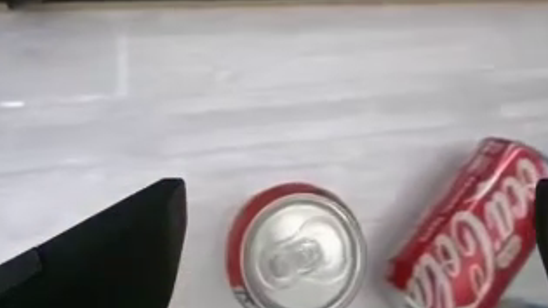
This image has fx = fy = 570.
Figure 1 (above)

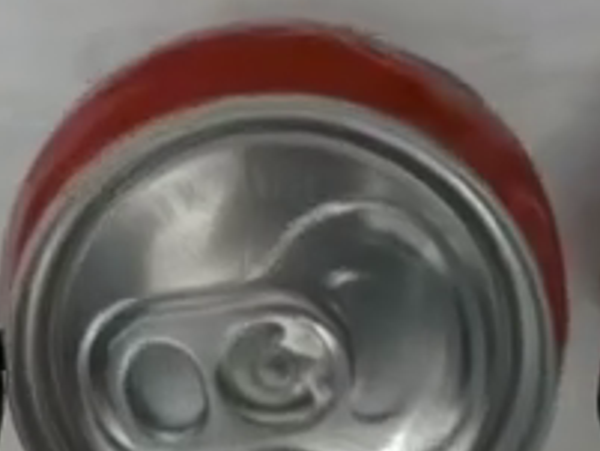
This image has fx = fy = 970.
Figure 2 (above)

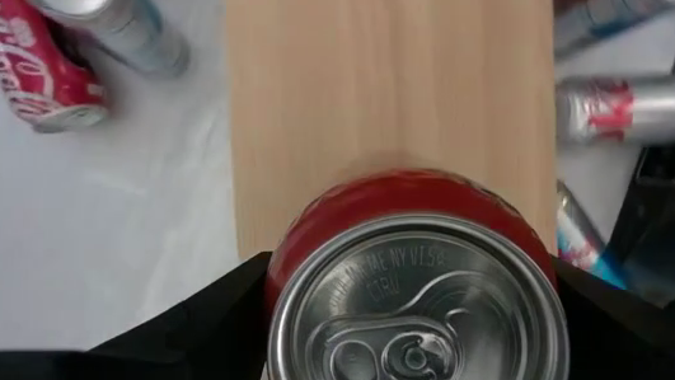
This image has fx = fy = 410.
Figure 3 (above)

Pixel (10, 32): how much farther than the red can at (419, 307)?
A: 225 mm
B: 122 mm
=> A
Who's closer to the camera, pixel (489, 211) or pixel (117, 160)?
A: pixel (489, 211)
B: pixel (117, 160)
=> A
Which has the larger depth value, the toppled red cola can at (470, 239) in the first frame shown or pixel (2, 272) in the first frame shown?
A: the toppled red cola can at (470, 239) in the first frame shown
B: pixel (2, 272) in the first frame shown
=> A
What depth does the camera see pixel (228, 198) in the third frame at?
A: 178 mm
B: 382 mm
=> B
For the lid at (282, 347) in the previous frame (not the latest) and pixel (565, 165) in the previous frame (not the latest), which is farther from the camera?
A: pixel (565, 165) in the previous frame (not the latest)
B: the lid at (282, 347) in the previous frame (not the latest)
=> A
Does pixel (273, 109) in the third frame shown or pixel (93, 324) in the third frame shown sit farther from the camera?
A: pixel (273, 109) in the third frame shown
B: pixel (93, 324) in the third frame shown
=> B
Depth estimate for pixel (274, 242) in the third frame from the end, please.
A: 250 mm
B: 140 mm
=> A
